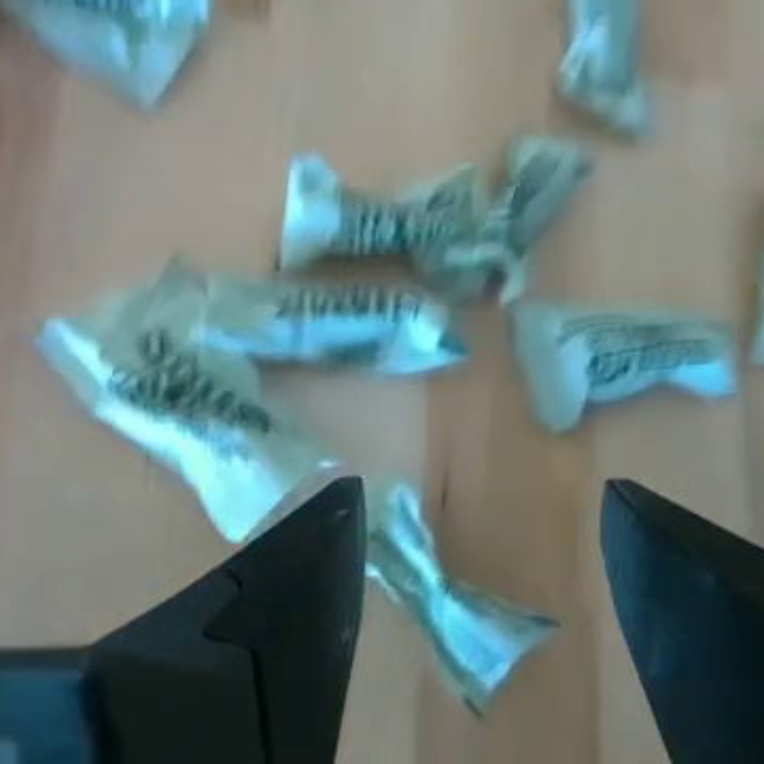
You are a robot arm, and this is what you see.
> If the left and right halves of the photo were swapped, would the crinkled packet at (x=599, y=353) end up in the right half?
No.
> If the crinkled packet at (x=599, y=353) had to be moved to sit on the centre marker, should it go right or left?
Left.
